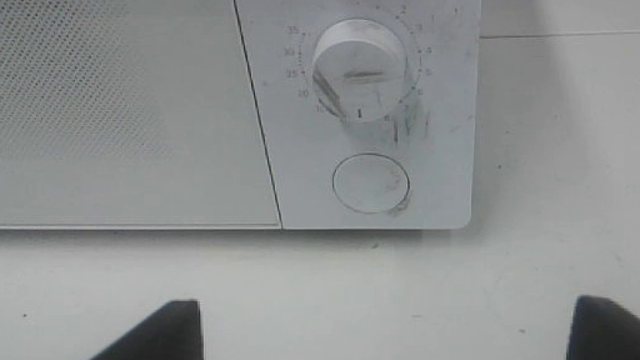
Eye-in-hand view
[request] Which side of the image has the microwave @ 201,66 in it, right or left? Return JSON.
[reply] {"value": "left"}
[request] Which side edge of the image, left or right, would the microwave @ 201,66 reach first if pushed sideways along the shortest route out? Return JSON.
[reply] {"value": "left"}
